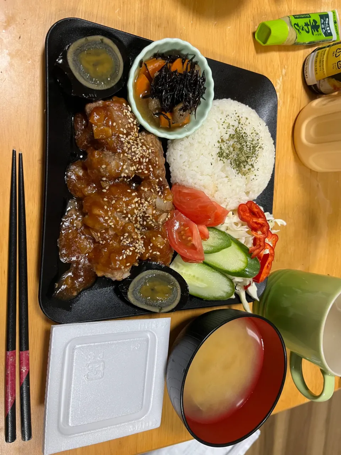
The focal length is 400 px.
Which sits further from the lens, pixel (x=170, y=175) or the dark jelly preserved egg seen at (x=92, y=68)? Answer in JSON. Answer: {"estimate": "pixel (x=170, y=175)"}
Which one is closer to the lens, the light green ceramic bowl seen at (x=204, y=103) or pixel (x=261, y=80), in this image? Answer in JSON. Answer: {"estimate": "light green ceramic bowl seen at (x=204, y=103)"}
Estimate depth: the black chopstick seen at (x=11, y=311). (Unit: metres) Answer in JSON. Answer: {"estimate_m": 0.309}
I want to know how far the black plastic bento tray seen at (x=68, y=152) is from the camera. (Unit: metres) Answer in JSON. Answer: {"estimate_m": 0.323}
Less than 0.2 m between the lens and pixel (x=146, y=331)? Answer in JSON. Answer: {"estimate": false}
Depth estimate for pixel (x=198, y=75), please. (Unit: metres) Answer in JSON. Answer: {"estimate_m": 0.331}
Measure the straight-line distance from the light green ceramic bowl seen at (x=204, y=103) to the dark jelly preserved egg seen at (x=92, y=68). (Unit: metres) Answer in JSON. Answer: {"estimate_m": 0.096}
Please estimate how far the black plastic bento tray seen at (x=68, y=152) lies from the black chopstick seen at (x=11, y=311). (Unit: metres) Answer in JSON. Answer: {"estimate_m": 0.132}
